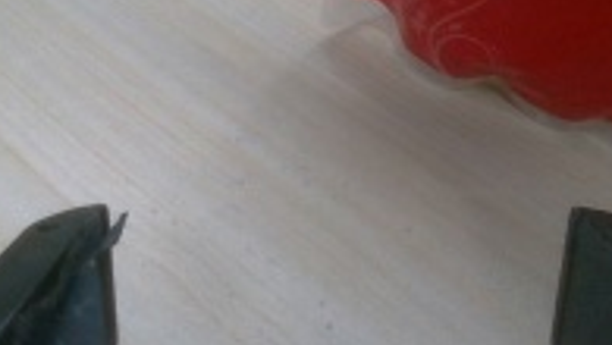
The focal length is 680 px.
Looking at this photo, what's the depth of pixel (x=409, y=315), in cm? 14.0
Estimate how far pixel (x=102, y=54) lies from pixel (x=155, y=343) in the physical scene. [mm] 78
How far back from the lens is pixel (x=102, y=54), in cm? 17.2
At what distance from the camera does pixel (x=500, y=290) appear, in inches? 5.8
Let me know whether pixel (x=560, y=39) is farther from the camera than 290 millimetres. no
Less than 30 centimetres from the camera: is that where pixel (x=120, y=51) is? yes
